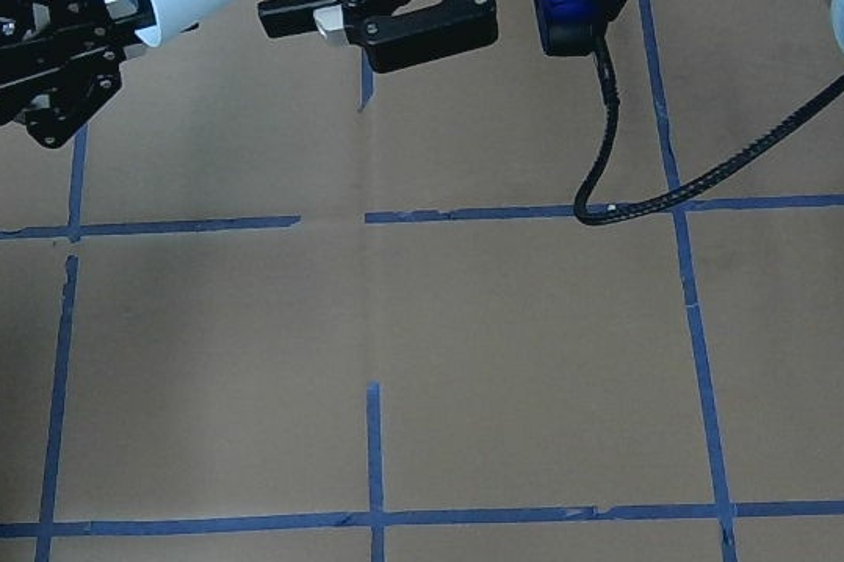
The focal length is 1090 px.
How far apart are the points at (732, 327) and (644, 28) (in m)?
0.28
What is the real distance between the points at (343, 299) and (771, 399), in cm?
32.7
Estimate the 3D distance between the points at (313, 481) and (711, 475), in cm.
28.7
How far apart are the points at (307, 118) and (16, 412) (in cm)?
33.3
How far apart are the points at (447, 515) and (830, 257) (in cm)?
36.2
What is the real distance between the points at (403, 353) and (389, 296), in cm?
4.8
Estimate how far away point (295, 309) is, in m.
0.86
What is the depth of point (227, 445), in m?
0.81
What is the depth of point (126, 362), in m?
0.84
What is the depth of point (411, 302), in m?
0.85
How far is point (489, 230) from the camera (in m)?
0.87
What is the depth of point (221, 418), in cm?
82.5
